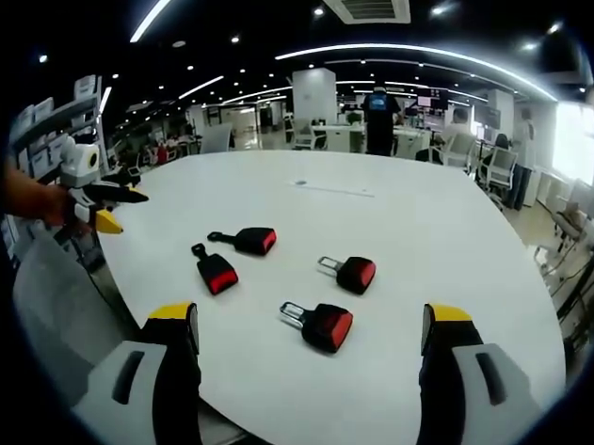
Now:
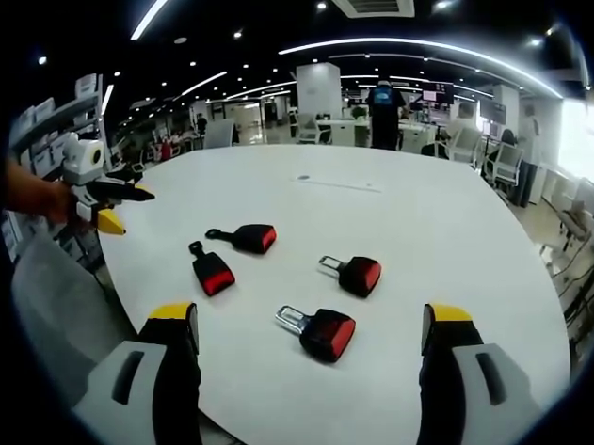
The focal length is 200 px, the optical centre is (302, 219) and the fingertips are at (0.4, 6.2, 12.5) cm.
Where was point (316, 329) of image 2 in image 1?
[317, 323]
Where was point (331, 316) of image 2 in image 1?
[330, 310]
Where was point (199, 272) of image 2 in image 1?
[203, 272]
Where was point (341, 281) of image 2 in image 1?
[338, 280]
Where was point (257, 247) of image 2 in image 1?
[258, 249]
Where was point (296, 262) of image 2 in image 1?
[296, 263]
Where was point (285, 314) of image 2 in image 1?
[287, 310]
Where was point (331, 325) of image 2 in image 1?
[331, 319]
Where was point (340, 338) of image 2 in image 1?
[339, 330]
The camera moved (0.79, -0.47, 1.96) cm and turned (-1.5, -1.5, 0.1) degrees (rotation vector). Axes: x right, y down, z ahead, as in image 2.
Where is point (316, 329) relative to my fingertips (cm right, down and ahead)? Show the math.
Match in image 1: (317, 323)
Lens distortion: too large to triangulate
Depth ≈ 18.3 cm
Right of the camera ≈ 1.5 cm
Down from the camera ≈ 11.4 cm
Offset = (right, down, depth) - fingertips = (1.5, 11.4, 18.3) - (0.4, 6.2, 12.5) = (1.1, 5.2, 5.8) cm
Would the fingertips close on that exact spot? no
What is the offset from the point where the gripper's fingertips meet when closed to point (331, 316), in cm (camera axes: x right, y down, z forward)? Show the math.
Match in image 1: (330, 310)
Lens distortion: too large to triangulate
Depth ≈ 19.3 cm
Right of the camera ≈ 3.1 cm
Down from the camera ≈ 10.4 cm
Offset = (right, down, depth) - fingertips = (3.1, 10.4, 19.3) - (0.4, 6.2, 12.5) = (2.7, 4.2, 6.8) cm
Would the fingertips close on that exact spot? no
